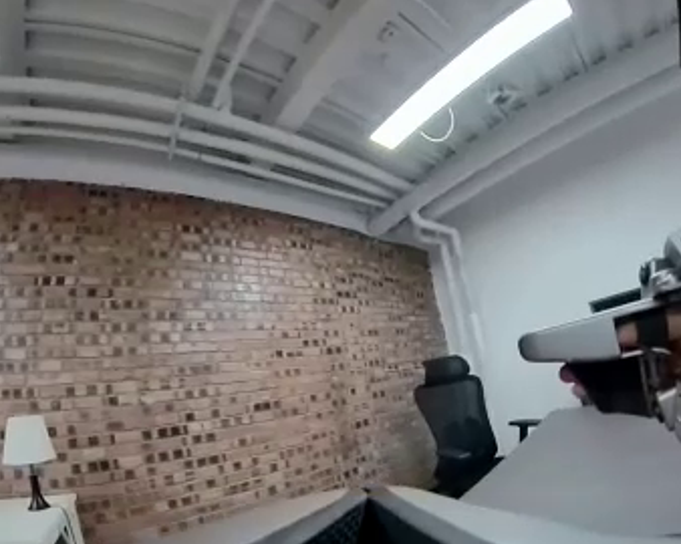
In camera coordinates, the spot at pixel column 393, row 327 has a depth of 2.4 meters.
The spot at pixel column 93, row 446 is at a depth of 1.0 meters.
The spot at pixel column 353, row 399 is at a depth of 1.9 meters.
